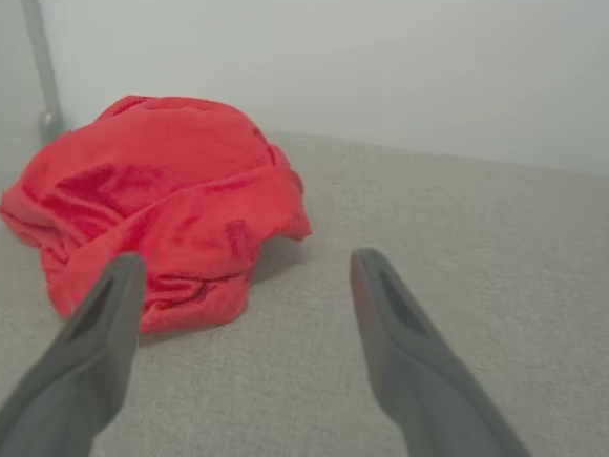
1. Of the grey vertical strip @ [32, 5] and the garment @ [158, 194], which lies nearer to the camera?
garment
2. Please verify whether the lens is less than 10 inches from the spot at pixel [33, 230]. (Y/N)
N
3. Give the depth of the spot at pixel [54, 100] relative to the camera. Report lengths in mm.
772
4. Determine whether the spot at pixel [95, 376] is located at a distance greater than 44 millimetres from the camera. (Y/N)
Y
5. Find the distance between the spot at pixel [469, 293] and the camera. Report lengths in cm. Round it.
30
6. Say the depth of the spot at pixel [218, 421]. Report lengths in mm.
226
